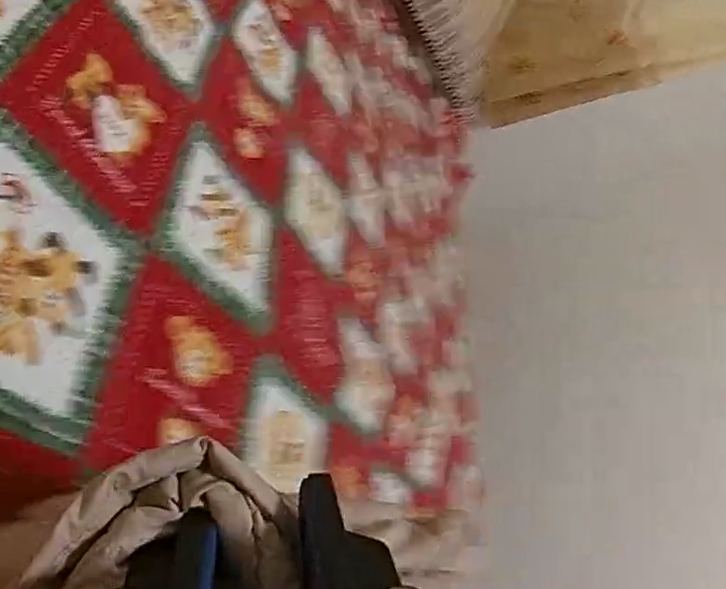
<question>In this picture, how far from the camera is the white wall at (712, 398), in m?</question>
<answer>approximately 1.49m</answer>
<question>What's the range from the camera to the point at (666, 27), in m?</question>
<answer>approximately 1.41m</answer>
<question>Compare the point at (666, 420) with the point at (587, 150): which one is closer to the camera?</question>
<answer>the point at (666, 420)</answer>
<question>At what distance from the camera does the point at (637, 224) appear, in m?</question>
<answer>approximately 1.85m</answer>
